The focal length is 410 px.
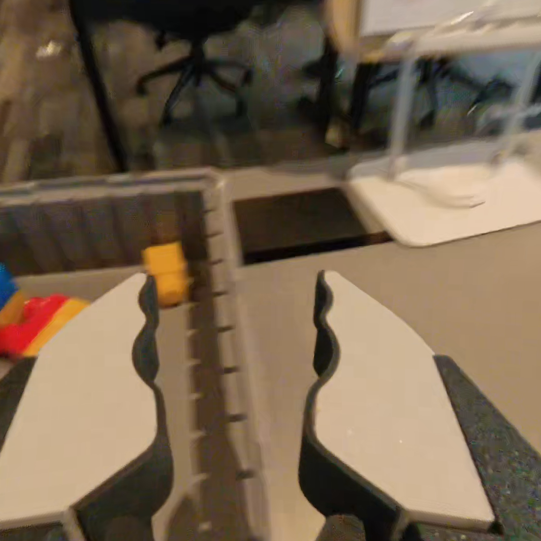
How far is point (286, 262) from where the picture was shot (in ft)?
1.467

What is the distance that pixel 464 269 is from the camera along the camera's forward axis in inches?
17.70

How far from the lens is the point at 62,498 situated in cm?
5.7

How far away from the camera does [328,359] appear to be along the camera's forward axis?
93 mm

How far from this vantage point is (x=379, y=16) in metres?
0.434

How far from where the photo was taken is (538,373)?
0.365 meters

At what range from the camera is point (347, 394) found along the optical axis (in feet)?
0.261

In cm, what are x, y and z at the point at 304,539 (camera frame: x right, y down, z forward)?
(2.2, 18.5, 26.2)

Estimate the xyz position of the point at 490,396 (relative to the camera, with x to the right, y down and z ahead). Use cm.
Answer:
(18.0, 10.8, 34.6)

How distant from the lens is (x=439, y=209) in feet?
1.689

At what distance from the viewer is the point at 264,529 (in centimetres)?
18.3
